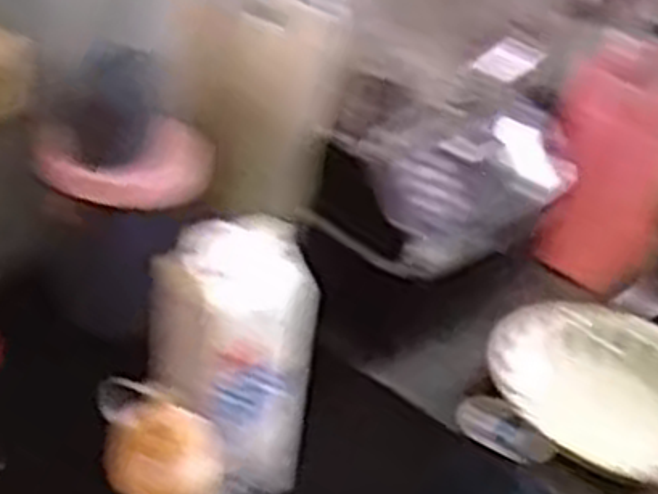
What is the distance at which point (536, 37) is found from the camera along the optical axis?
45.30 inches

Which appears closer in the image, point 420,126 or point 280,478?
point 280,478

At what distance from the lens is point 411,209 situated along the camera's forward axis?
107.5 cm

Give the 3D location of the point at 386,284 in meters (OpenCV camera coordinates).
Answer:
(0.056, 0.036, 1.219)

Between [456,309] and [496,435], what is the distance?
1.090 feet

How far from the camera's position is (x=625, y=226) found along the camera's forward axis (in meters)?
1.297

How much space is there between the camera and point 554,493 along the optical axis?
997 mm

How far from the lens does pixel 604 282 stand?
1309 millimetres

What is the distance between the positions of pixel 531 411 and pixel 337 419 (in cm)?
17.1

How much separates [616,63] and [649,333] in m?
0.272

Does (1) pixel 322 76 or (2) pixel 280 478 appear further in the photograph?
(1) pixel 322 76

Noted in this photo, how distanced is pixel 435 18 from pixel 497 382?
12.71 inches

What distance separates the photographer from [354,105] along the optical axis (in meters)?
1.094

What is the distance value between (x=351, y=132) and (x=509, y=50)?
0.165 meters

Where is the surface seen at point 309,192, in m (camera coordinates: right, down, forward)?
(-0.018, -0.050, 1.134)

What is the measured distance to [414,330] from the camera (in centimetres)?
123.6

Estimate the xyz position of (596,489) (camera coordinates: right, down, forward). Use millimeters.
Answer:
(220, 200, 1032)

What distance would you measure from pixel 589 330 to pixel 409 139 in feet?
0.863

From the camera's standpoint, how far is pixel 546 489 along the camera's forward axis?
995 millimetres

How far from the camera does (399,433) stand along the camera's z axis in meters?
1.095

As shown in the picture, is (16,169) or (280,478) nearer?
(280,478)
